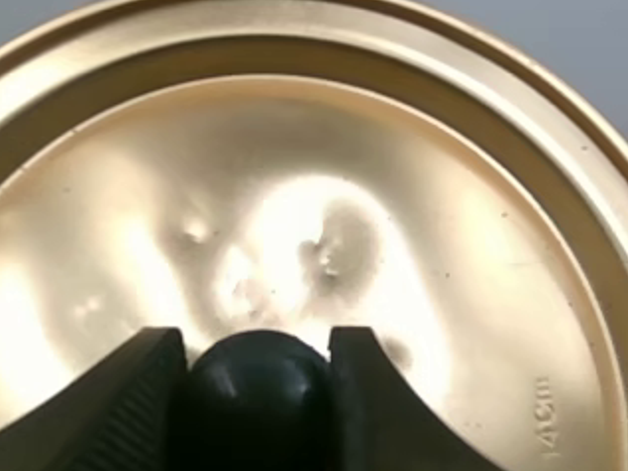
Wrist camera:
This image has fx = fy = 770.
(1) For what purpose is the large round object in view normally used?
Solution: Covering a pot or container
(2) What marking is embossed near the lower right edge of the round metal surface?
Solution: The embossed marking appears to read "14CM".
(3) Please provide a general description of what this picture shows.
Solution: The picture shows a close view of a shiny, dented gold-coloured metal lid on a grey surface, with a rounded black knob between two dark gripper fingers at the bottom.
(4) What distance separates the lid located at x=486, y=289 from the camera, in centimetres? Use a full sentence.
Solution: The image puts the lid located at x=486, y=289 at a depth of 14.5 cm.
